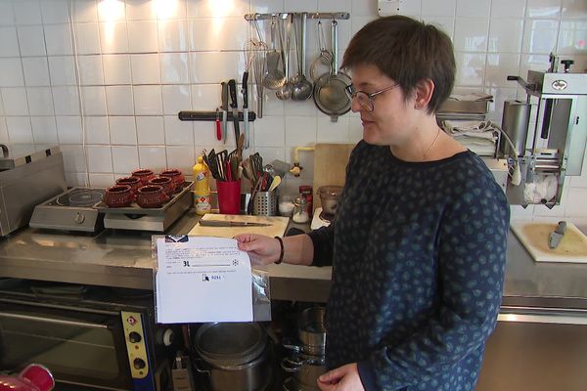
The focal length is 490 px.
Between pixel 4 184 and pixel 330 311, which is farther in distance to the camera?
pixel 4 184

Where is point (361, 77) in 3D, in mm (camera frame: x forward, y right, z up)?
(846, 116, 202)

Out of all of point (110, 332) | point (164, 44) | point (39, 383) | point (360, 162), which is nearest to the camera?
point (39, 383)

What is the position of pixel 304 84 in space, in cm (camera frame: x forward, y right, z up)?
(181, 4, 41)

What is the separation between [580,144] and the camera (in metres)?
1.59

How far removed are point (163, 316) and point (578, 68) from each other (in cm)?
155

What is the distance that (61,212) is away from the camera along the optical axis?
1748 millimetres

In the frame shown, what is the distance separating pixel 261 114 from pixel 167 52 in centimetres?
43

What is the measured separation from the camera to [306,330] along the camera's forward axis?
65.3 inches

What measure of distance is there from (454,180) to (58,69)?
5.66 ft

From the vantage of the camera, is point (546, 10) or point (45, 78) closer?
point (546, 10)

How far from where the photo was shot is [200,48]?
1.85 meters

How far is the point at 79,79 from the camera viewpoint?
196 centimetres

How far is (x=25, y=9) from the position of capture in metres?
1.91

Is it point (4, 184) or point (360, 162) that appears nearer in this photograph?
point (360, 162)

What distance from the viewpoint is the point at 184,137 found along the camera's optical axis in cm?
197

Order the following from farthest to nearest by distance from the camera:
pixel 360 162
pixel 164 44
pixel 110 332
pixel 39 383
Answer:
pixel 164 44
pixel 110 332
pixel 360 162
pixel 39 383

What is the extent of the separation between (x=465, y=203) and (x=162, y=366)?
4.00 ft

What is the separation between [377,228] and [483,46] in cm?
111

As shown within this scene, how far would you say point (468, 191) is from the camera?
803 mm

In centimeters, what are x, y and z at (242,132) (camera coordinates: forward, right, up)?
(193, -20, 25)

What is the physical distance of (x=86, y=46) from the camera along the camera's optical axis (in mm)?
1919

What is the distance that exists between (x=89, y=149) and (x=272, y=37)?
0.89 metres
